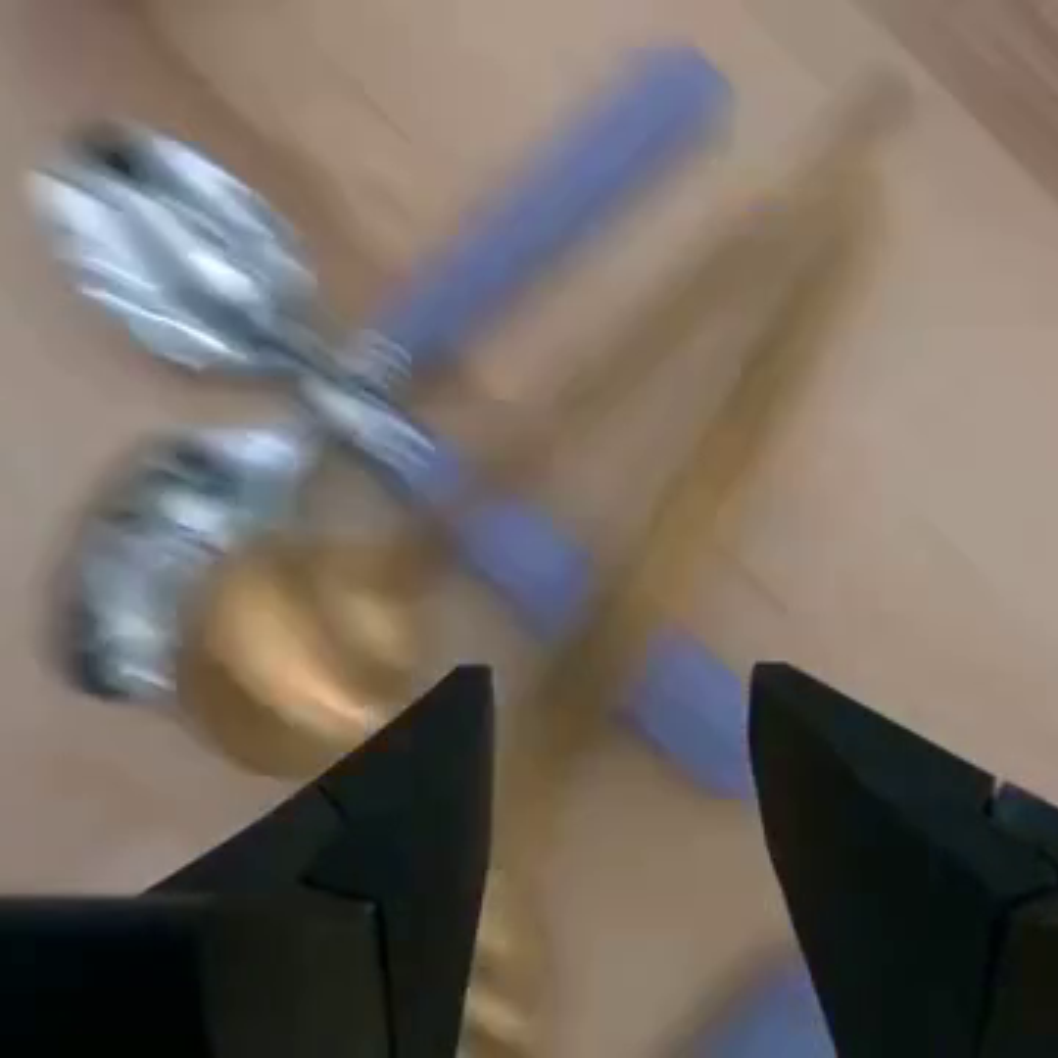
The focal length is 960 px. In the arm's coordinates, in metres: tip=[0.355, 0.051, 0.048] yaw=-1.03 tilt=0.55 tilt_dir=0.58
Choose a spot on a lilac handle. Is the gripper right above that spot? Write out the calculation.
Lilac handle: pixel (633, 133)
Going straight down, the gripper lands at: (617, 704)
Gap right in the picture ≈ 0.005 m
Gap up in the picture ≈ 0.109 m
Picture right, in the arm's axes = (cos(yaw), sin(yaw)) = (cos(-1.03), sin(-1.03)) = (0.515, -0.857)
Picture up, in the arm's axes = (-sin(yaw), cos(yaw)) = (0.857, 0.515)
Move = gap right × picture right + gap up × picture up = 0.005 × (0.515, -0.857) + 0.109 × (0.857, 0.515) = (0.096, 0.052) m
New position = tip + move = (0.355, 0.051) + (0.096, 0.052) = (0.451, 0.103) m
Length of the move = √(0.096² + 0.052²) = 0.109 m
Lined up (within 0.02 m)? 0.109 ≥ 0.02, so no
